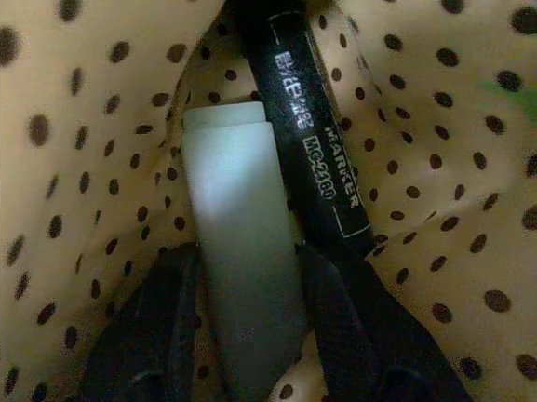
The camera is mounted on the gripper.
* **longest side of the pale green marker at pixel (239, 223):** 7.5 cm
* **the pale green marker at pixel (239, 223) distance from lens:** 9.4 cm
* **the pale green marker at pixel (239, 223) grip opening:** 2.4 cm
